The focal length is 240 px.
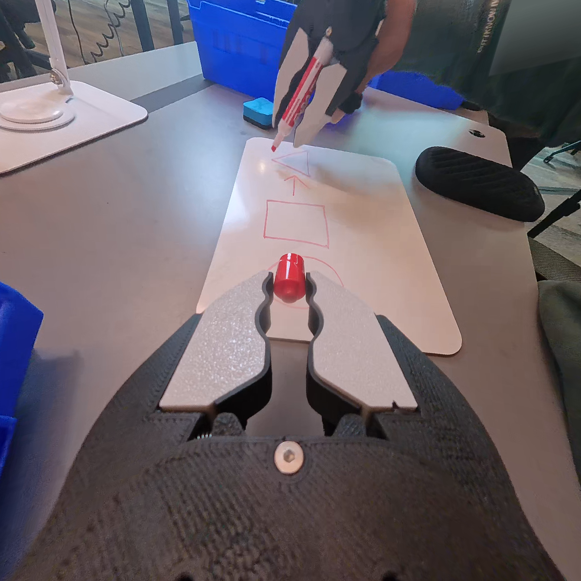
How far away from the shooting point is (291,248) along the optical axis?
25.1 centimetres

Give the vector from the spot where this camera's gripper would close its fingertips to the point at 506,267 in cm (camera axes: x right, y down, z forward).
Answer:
(25.3, -1.9, 14.0)

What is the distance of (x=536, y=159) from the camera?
7.623 ft

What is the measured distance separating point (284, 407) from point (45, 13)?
50.1cm

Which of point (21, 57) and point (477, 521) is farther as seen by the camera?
point (21, 57)

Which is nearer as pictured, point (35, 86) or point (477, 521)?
point (477, 521)

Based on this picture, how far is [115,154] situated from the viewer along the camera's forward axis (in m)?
0.298

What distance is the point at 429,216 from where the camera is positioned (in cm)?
32.0

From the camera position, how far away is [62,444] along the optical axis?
0.139 m

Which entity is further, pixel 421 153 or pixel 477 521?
pixel 421 153

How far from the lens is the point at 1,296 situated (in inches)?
5.01

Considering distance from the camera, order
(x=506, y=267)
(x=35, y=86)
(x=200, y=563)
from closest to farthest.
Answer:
(x=200, y=563)
(x=506, y=267)
(x=35, y=86)

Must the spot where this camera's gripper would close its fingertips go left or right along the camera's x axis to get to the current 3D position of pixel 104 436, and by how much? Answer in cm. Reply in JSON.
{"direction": "left", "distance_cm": 4.3}

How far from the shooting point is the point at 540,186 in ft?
6.404

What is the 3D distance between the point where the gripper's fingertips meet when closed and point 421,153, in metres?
0.394

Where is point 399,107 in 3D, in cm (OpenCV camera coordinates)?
(24.3, -40.8, 54.4)

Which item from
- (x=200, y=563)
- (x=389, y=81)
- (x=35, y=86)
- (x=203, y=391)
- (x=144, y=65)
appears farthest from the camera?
(x=389, y=81)

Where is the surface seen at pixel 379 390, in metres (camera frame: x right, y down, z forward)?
(0.025, 0.028, 0.068)

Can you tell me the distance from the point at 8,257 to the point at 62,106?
0.263 m

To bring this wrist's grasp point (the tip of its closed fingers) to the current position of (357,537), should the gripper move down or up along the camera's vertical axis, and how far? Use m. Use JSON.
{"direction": "down", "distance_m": 0.050}

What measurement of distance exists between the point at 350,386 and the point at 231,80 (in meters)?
0.581

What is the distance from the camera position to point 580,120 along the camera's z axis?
0.923 ft

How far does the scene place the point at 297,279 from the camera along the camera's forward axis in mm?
128

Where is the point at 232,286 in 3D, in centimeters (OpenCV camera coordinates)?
(-5.1, -0.4, 21.5)

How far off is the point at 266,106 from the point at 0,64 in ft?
6.228

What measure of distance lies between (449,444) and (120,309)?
215 mm

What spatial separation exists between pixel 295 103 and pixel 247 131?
0.127m
